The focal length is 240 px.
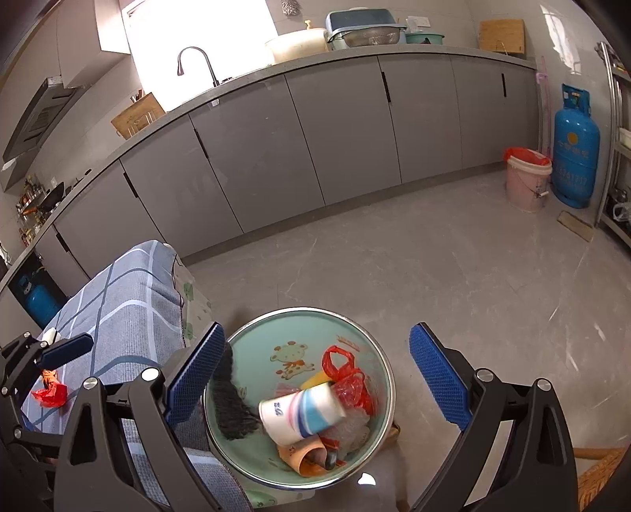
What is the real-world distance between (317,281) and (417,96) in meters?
0.947

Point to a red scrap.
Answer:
[49,394]

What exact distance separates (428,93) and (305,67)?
1.885 ft

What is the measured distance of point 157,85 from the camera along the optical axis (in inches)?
39.40

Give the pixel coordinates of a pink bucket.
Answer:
[527,179]

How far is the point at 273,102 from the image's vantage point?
82.4 cm

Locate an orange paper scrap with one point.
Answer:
(308, 457)

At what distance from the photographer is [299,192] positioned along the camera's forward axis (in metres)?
1.096

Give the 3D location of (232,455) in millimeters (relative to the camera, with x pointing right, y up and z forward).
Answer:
(-89, -211, 187)

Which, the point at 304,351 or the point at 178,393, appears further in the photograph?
the point at 304,351

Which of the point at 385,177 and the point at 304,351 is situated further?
the point at 385,177

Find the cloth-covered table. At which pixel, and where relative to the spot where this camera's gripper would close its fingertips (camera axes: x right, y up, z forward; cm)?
[118, 299], offset (-28.9, -2.3, 13.7)

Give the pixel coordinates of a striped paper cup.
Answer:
[304,410]

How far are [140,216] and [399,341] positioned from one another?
127.3cm

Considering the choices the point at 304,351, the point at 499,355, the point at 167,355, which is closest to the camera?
the point at 167,355

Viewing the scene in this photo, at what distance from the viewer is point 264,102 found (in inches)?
32.15

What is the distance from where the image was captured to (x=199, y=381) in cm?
7.9

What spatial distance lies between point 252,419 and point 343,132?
104.0 cm

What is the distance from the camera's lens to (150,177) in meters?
0.901

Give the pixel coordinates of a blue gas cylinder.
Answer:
(576, 146)

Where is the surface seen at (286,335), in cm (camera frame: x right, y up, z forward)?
(-4.2, -10.8, 33.3)

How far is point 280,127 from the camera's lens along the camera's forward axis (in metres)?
0.897

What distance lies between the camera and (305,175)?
1.046 m
